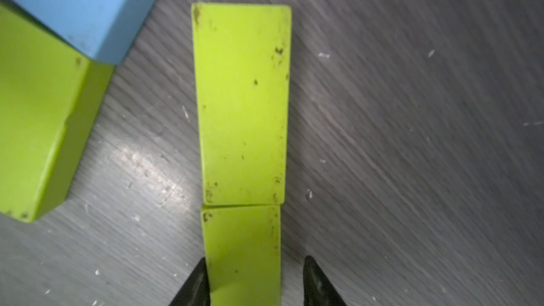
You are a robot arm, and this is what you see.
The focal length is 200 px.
Q1. How far are the fingers' ends from the longer lime block at pixel column 241, row 101?
A1. 7.2 centimeters

Q2. You're looking through the wrist camera. How would you move to aim straight at the short lime block at pixel column 243, row 243?
A2. left: 0.8 centimeters; up: 2.4 centimeters

Q3. i need the depth for the short lime block at pixel column 243, row 243
A3. 7.6 centimeters

